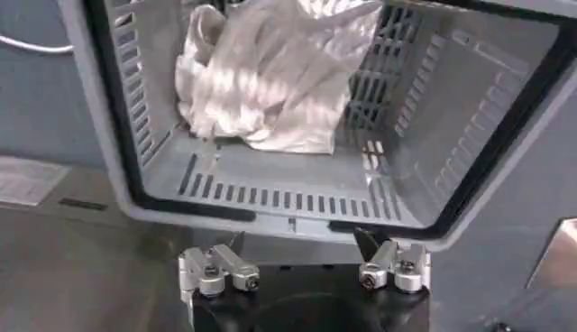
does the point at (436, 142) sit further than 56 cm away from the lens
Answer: nope
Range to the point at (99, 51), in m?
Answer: approximately 0.28 m
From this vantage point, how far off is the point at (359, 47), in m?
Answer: approximately 0.44 m
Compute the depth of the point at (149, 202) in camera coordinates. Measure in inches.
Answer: approximately 16 in
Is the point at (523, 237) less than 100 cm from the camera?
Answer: yep
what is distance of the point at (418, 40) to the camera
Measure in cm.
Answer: approximately 47 cm
